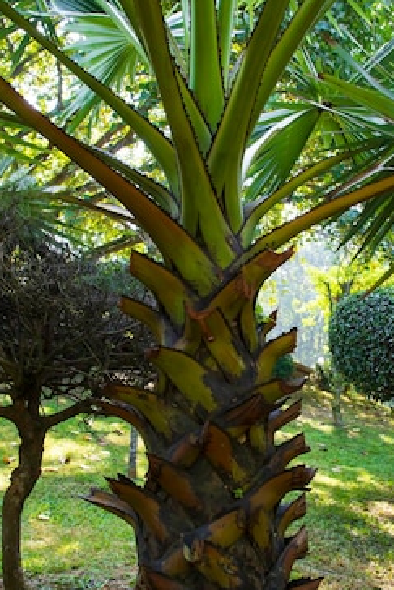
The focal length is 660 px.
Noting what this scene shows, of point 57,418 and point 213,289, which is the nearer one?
point 213,289

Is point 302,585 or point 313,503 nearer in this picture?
point 302,585

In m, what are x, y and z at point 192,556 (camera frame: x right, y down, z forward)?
(-0.01, 0.77, 1.90)

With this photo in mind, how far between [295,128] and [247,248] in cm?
135

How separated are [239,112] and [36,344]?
1467 mm

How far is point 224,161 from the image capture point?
2.17m

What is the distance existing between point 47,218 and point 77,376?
0.84 m

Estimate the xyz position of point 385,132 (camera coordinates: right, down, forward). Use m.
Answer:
(0.65, -0.56, 2.26)

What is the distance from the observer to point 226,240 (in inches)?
85.2

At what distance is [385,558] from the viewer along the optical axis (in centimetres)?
515

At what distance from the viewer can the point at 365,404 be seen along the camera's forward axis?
44.0 ft

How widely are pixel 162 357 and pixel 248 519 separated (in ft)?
1.81

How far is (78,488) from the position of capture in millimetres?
6831

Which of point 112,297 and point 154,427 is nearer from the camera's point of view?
point 154,427

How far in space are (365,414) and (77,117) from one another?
1066cm

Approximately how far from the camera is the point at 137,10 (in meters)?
1.76

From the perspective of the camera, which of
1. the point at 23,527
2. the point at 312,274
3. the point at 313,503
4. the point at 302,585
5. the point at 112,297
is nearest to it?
the point at 302,585

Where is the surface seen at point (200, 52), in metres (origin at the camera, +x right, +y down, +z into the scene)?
(0.01, -0.82, 2.27)

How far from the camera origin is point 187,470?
2.00 meters

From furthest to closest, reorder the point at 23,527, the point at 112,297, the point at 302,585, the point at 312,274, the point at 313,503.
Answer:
1. the point at 312,274
2. the point at 313,503
3. the point at 23,527
4. the point at 112,297
5. the point at 302,585

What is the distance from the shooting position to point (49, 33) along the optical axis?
3087mm

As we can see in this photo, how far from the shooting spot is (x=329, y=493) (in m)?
7.17

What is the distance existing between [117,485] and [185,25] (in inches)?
72.2
